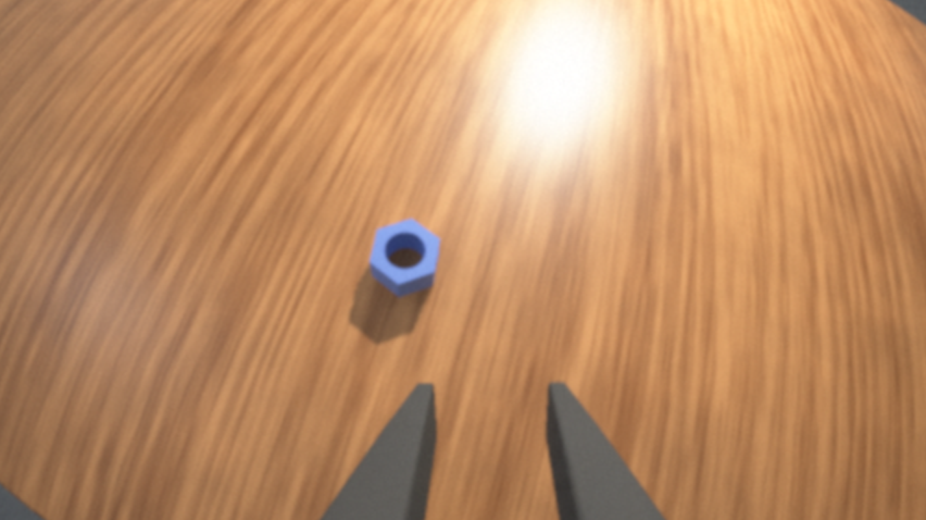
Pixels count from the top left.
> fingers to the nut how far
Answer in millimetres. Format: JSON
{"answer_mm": 122}
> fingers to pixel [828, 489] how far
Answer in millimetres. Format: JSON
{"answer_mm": 198}
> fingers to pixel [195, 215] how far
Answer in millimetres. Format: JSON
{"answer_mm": 182}
